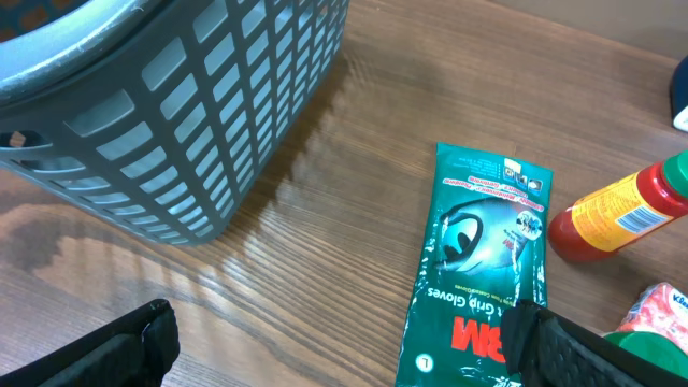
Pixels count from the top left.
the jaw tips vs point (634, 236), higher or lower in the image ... Lower.
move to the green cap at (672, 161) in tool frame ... Right: 256 mm, then down: 24 mm, then forward: 183 mm.
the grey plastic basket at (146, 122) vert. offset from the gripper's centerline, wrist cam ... Up: 30 mm.
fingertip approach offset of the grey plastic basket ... 94 mm.
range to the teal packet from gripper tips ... 299 mm.
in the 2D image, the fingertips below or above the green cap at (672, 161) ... Below.
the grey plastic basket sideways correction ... Left: 95 mm.
